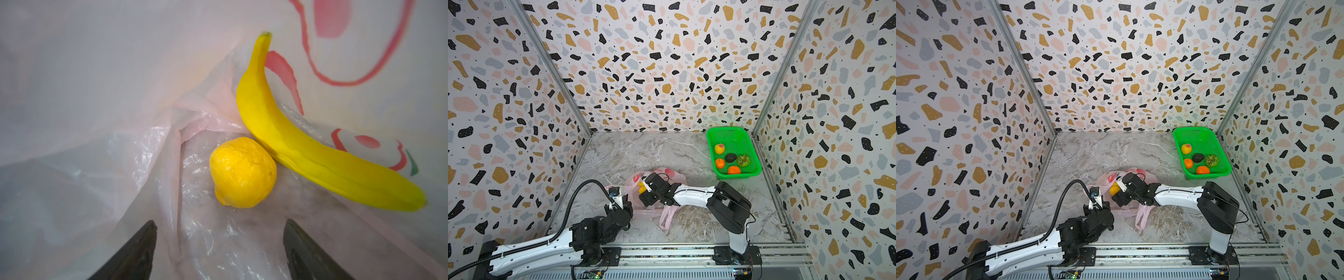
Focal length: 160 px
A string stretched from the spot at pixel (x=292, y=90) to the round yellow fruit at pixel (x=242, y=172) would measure 119 mm.
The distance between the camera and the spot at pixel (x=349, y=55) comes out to 178 mm.
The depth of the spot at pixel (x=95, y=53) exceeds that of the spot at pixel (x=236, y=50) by 46 mm.
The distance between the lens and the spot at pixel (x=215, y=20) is 227 mm.
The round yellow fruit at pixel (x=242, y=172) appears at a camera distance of 112 mm.
